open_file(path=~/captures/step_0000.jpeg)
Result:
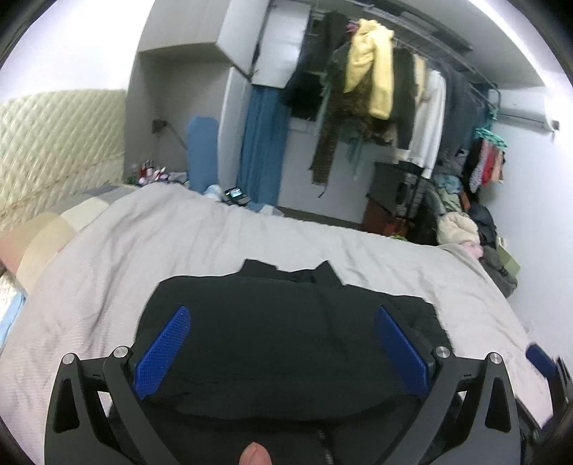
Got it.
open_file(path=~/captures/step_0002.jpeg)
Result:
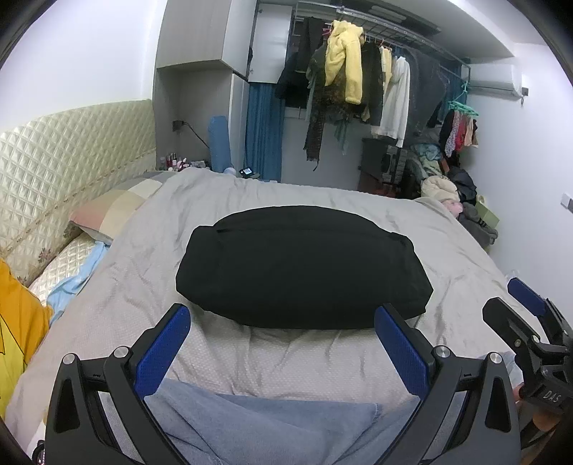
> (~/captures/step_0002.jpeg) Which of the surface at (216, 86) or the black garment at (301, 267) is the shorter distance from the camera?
The black garment at (301, 267).
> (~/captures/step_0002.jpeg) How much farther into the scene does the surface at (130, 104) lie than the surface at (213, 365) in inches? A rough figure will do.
19 inches.
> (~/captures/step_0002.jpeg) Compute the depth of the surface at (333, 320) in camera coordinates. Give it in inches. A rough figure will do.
15 inches.
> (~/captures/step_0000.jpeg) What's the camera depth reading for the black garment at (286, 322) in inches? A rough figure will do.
10 inches.
